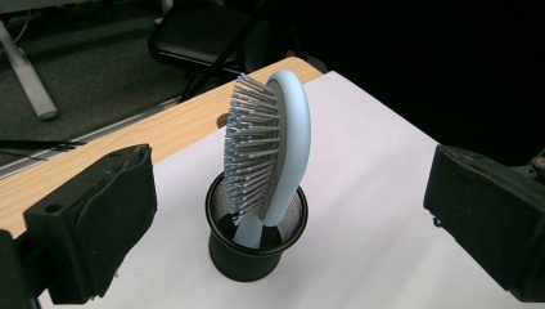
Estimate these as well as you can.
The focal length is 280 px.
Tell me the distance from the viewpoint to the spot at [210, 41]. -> around 36.9 inches
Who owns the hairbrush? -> The photo can't tell us who owns it.
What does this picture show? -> A light blue hairbrush stands in a black round holder on a white-covered table, with dark gripper jaws on either side and a black chair in the background.
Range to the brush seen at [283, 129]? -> around 5.4 inches
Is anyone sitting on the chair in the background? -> No, nobody can be seen sitting on it.
